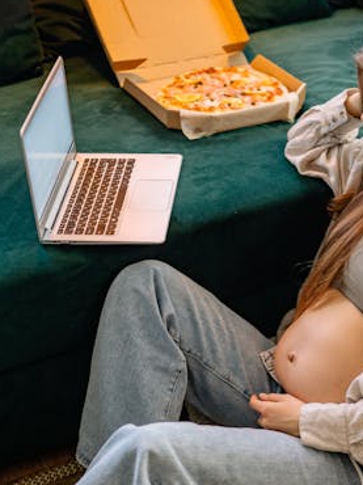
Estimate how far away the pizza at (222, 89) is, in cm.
201.4
